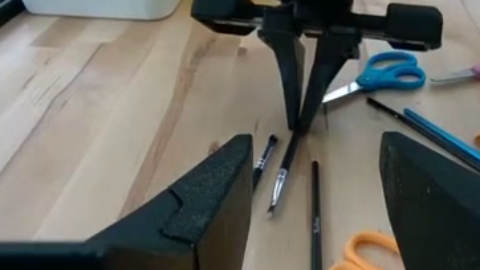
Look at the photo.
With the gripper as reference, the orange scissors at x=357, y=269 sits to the right.
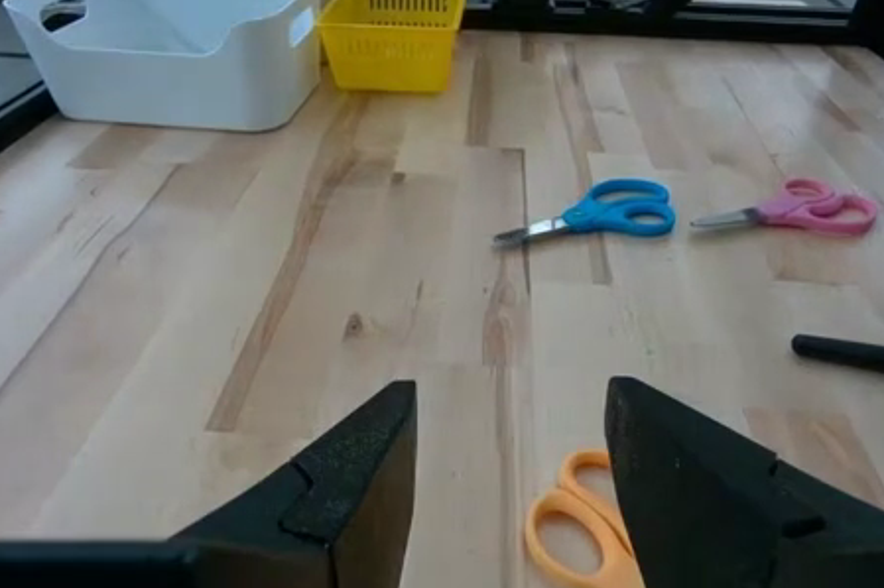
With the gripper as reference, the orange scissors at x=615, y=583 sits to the right.
